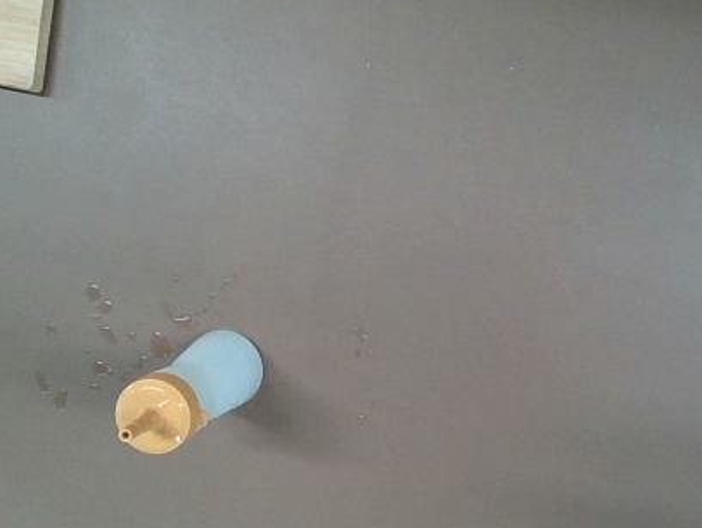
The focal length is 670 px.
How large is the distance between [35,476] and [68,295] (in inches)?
7.11

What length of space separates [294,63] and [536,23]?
20.4cm

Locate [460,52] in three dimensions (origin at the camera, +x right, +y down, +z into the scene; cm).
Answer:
(9.2, -17.4, 56.8)

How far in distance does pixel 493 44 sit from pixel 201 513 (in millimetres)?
493

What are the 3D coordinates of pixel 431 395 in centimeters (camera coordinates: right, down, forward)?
(7.2, 11.7, 58.6)

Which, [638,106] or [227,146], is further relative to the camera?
[227,146]

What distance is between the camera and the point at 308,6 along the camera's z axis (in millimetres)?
582

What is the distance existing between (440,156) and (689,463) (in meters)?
0.35

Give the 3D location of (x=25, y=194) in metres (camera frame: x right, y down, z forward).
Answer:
(-0.293, -0.061, 0.624)

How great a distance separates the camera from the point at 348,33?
0.58 metres

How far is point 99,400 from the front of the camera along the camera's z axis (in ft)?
2.06

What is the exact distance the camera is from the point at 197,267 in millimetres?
607

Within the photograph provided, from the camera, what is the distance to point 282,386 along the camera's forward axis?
0.60 meters

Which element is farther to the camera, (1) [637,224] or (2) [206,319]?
(2) [206,319]

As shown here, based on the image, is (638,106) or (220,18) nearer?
(638,106)

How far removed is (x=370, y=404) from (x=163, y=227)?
242 millimetres

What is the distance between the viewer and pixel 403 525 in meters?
0.59

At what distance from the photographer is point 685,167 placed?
54.8cm

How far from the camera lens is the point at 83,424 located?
63.0 cm

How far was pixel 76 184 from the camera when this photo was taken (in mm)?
617

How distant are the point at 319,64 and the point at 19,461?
46.3 centimetres
